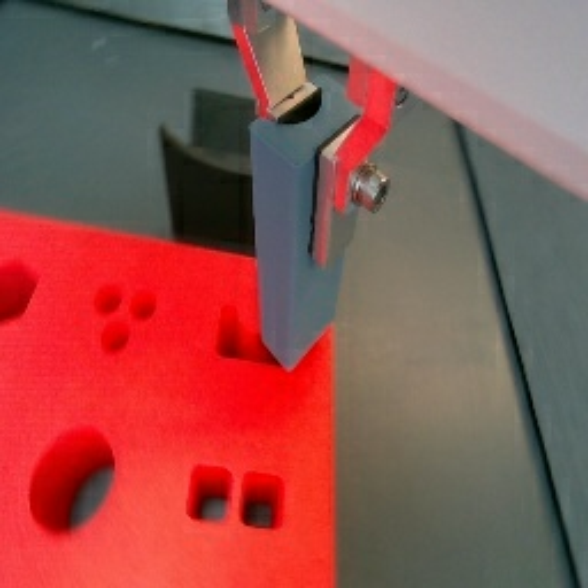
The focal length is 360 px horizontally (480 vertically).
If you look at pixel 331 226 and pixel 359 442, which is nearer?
pixel 331 226

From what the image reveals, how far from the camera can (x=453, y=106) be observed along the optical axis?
2.49 inches

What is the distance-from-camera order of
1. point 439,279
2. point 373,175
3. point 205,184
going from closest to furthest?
point 373,175
point 205,184
point 439,279

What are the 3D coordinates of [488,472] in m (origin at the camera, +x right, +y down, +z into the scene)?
(0.137, 0.090, 0.243)

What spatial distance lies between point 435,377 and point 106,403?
0.725 ft

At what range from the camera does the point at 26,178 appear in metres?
0.300

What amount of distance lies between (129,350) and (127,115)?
0.763ft

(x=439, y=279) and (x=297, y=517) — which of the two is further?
(x=439, y=279)

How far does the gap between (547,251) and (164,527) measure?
0.326m

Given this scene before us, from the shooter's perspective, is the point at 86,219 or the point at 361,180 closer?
the point at 361,180

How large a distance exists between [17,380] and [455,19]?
213 mm

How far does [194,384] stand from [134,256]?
0.251ft

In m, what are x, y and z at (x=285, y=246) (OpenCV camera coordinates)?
(0.000, -0.013, 0.130)

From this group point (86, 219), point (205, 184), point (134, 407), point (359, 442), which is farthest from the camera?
point (86, 219)

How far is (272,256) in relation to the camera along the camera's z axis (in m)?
0.140

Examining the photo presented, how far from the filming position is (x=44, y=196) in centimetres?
29.4

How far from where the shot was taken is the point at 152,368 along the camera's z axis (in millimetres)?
191

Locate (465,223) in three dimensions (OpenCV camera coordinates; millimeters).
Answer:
(173, -53, 348)

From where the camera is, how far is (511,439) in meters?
0.256

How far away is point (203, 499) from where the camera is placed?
0.633 ft

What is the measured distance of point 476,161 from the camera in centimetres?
38.3

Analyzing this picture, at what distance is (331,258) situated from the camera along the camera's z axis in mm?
132

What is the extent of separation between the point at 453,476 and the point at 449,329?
89 millimetres
